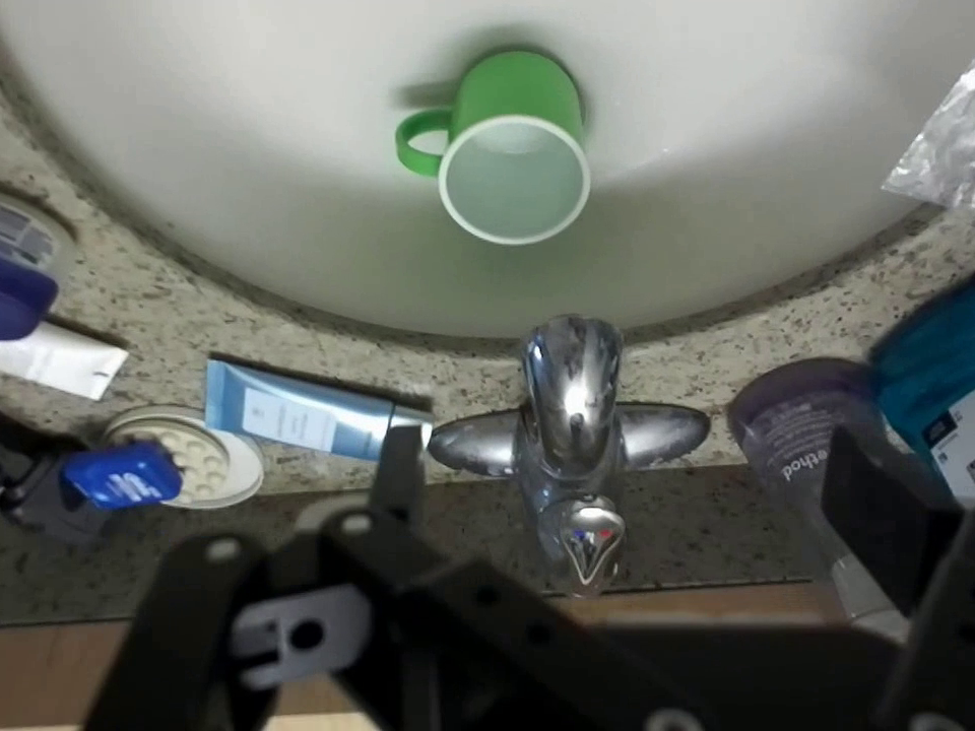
The z-distance from the camera to the blue tube is 38.7 cm.
The estimated width of the mug is 9.0 cm.
Between the chrome tap and the soap bottle, the one closer to the camera is the chrome tap.
